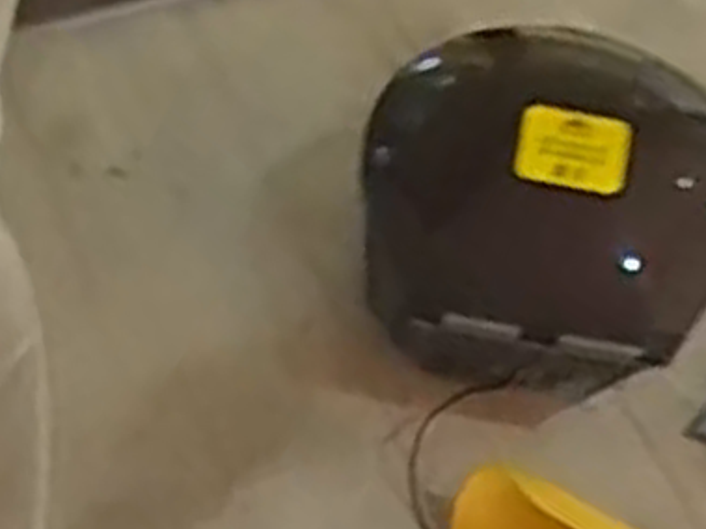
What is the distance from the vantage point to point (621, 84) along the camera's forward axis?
52.49 inches

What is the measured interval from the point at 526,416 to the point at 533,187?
19.3 cm

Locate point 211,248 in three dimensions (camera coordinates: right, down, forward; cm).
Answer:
(-13.4, -1.5, 132.0)

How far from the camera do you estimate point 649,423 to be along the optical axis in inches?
47.36

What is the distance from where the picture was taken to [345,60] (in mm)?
1439

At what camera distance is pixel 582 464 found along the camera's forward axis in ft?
3.811

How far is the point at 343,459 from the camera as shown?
1.130 meters

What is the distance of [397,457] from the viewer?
1.136m

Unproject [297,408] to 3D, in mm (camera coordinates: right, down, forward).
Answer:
(-46, 119, 1147)

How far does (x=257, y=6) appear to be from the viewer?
1453 millimetres

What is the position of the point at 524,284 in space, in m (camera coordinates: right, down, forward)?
(0.134, 0.017, 1.133)

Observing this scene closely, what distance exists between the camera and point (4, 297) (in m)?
1.102

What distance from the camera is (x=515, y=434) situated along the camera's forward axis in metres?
1.165
